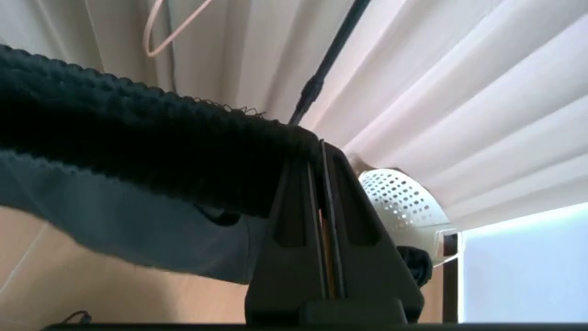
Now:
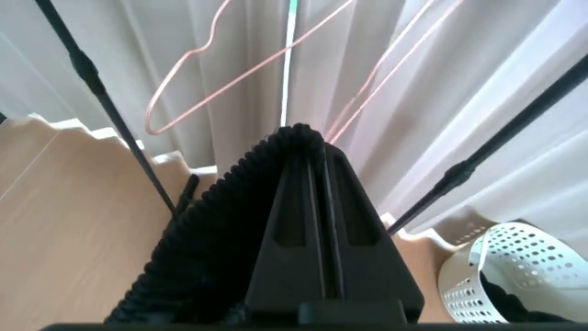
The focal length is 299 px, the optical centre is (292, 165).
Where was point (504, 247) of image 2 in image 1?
[384, 195]
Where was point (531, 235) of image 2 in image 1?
[403, 183]
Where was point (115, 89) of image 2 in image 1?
out of view
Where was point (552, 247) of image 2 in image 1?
[417, 193]
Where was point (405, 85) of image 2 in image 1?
[288, 15]
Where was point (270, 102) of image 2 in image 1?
[155, 18]
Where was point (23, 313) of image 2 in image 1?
out of view
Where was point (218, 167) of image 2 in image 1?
hidden
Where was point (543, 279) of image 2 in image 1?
[409, 221]
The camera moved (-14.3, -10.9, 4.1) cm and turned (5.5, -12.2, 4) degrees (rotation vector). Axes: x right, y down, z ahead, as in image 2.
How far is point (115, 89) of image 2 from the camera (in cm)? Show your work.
Same point in image 1: out of view, so can't triangulate
Estimated depth ≈ 99.7 cm
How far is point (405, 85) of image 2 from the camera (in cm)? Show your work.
Same point in image 1: (288, 15)
Lens distortion: small
Without the rotation = (288, 15) rotated by (-5.5, 12.2, -4) degrees = (342, 46)
Shift in x = 342 − 405 = -63 px
Pixels from centre = 342 − 292 = 50 px
Depth = (focal length × move right − pixels from centre × move ahead) / shift = (299 × (-14.3) − 50 × 4.1) / (-63) = (-4275.7 − 205) / (-63) = -4480.7 / (-63) = 71.1 cm
